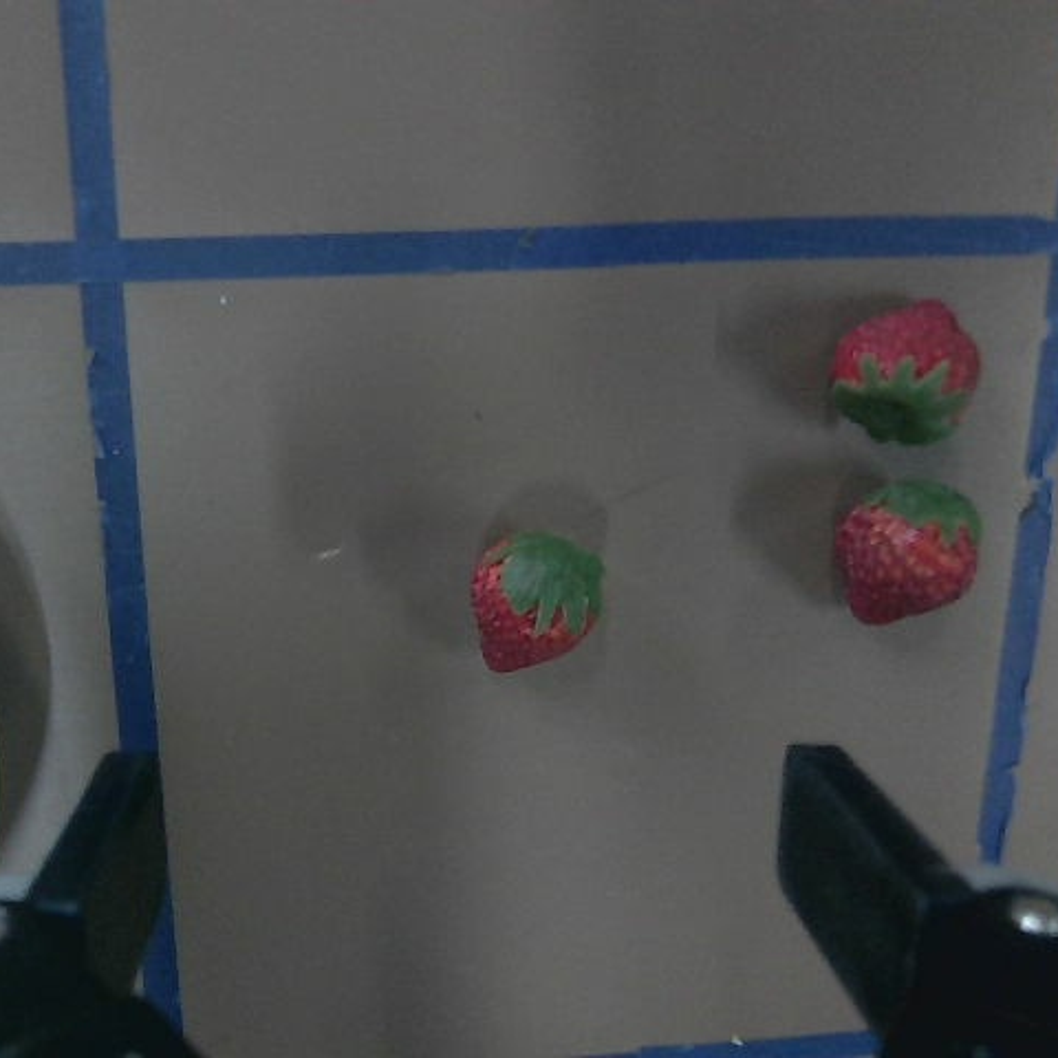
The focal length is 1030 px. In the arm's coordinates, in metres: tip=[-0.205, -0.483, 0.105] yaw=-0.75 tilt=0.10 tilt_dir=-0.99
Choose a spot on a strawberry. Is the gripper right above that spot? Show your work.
Strawberry: pixel (536, 589)
Spot straight below the gripper: (406, 584)
Offset right in the picture ≈ 0.027 m
Offset up in the picture ≈ 0.006 m
Picture right, in the arm's axes = (cos(yaw), sin(yaw)) = (cos(-0.75), sin(-0.75)) = (0.732, -0.682)
Picture up, in the arm's axes = (-sin(yaw), cos(yaw)) = (0.682, 0.732)
Move = offset right × picture right + offset up × picture up = 0.027 × (0.732, -0.682) + 0.006 × (0.682, 0.732) = (0.024, -0.014) m
Target = tip + move = (-0.205, -0.483) + (0.024, -0.014) = (-0.181, -0.497) m
Distance to move = √(0.024² + (-0.014)²) = 0.028 m
Lined up (within 0.02 m)? 0.028 ≥ 0.02, so no
